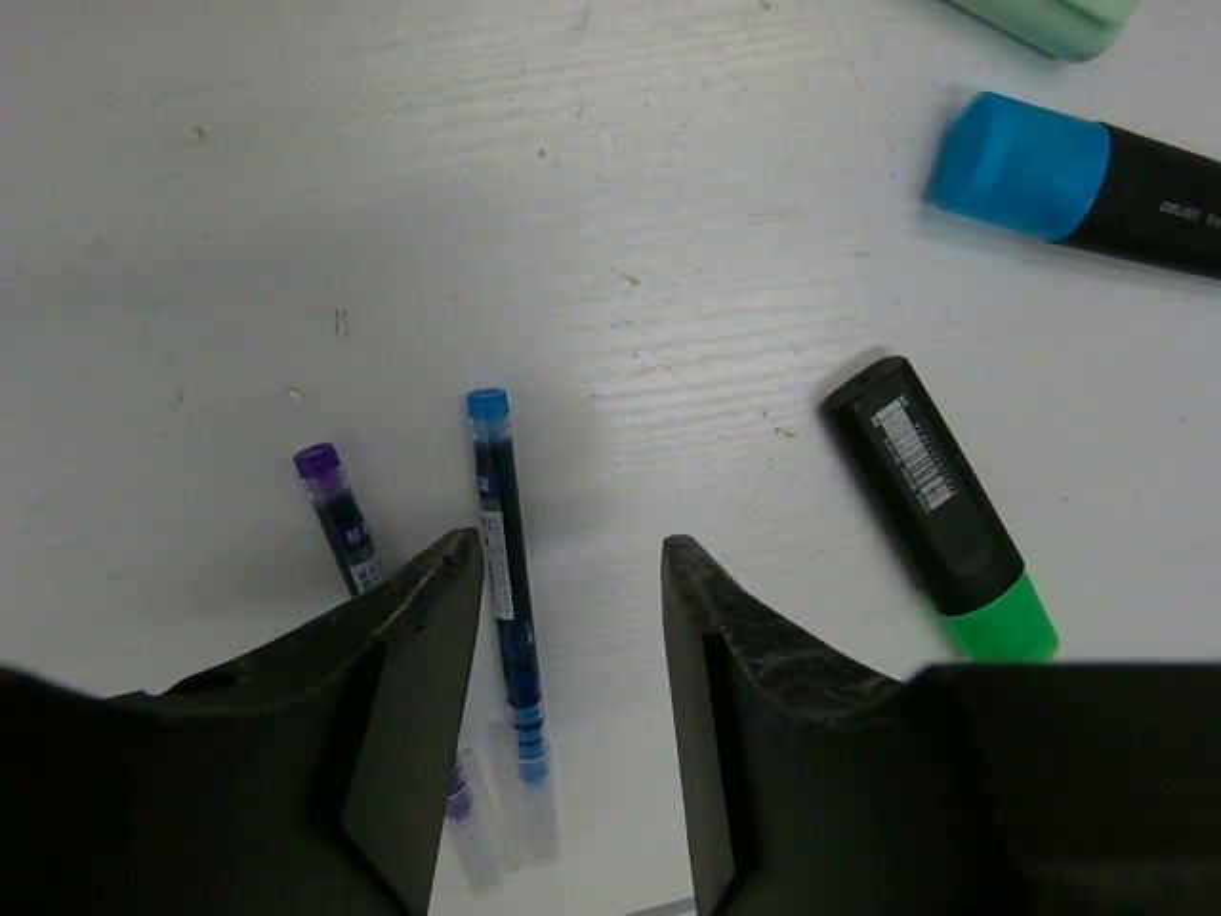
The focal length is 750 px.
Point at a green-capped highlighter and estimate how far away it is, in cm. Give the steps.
Position in the image: (939, 514)
Endpoints: (902, 544), (987, 497)
Size in pixels = √((987 - 902)² + (544 - 497)²) = 97 px
Physical size ≈ 2.5 cm
Depth = focal length · physical size / size in pixels = 750 · 2.5 / 97 = 19.3 cm
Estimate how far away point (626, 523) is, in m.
0.195
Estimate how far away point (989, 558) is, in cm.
20.0
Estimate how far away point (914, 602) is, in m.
0.220
